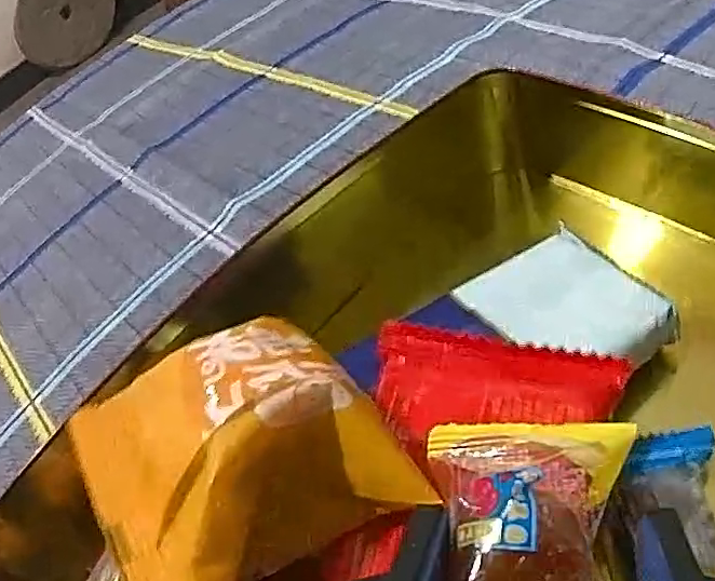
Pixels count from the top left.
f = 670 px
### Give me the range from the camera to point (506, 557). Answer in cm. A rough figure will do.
approx. 10 centimetres

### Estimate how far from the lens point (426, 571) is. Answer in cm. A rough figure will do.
approx. 9 centimetres

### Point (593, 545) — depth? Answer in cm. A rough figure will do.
approx. 10 centimetres

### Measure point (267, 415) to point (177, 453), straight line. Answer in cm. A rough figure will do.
approx. 2 centimetres

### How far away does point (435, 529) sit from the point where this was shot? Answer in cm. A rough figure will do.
approx. 10 centimetres

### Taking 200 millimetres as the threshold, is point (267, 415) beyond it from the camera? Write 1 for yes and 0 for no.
0

